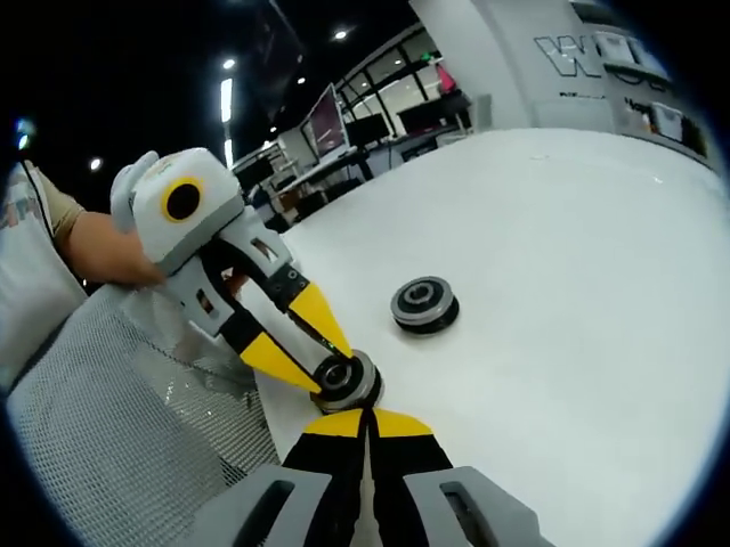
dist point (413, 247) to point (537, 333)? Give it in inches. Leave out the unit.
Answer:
6
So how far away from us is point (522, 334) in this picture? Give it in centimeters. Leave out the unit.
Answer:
12
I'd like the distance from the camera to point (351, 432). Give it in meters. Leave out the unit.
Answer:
0.08
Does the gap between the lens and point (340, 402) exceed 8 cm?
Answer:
Yes
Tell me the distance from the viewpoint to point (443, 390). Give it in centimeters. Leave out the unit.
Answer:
12
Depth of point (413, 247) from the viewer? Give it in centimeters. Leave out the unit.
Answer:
24
